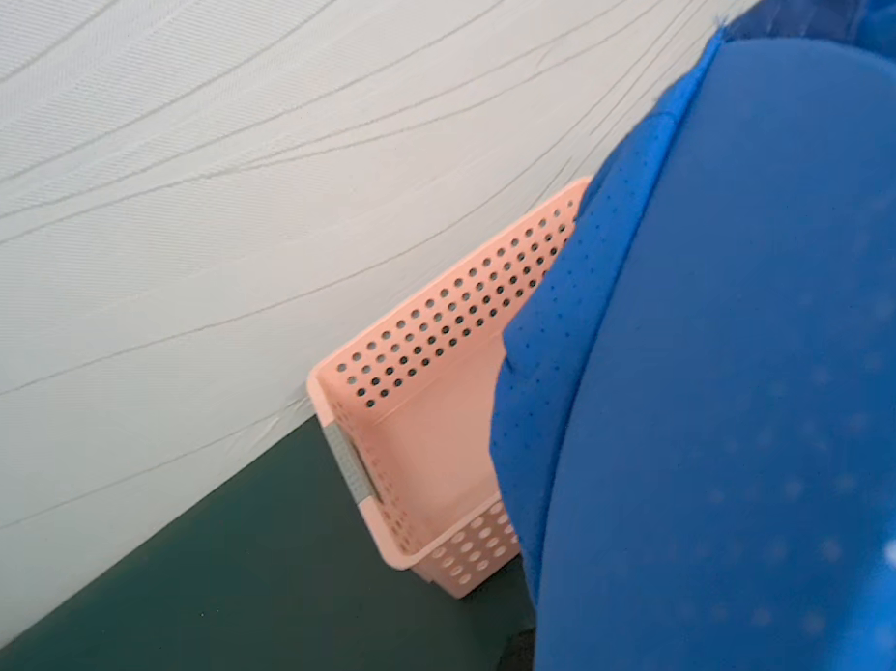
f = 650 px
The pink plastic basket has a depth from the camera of 57 cm.
